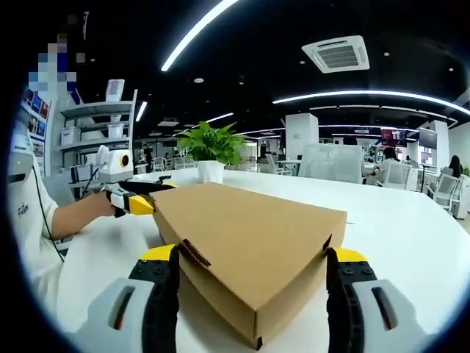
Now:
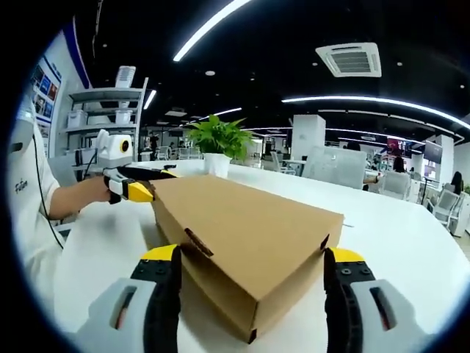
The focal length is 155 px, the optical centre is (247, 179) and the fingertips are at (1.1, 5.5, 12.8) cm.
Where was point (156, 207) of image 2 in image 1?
[157, 218]
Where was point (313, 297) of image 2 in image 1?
[321, 297]
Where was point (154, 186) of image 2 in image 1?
[154, 198]
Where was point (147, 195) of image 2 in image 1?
[147, 208]
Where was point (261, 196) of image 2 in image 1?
[260, 200]
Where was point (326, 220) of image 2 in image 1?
[329, 220]
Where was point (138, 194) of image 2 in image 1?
[139, 207]
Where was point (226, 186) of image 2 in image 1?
[224, 192]
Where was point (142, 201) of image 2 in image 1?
[144, 213]
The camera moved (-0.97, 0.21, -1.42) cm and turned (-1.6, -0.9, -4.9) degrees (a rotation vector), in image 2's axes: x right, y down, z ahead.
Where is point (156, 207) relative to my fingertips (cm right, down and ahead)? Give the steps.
Match in image 1: (157, 218)
Lens distortion: too large to triangulate
Depth by eye: about 20.5 cm
Right of the camera: about -13.9 cm
Down from the camera: about 4.3 cm
Offset = (right, down, depth) - fingertips = (-13.9, 4.3, 20.5) - (1.1, 5.5, 12.8) = (-15.0, -1.2, 7.7) cm
Between the fingers? no
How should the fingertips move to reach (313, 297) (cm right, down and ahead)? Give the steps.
Match in image 1: (321, 297)
Lens distortion: too large to triangulate
Depth by eye: about 13.4 cm
Right of the camera: about 8.1 cm
Down from the camera: about 14.4 cm
Offset = (right, down, depth) - fingertips = (8.1, 14.4, 13.4) - (1.1, 5.5, 12.8) = (7.0, 8.9, 0.6) cm
Between the fingers? no
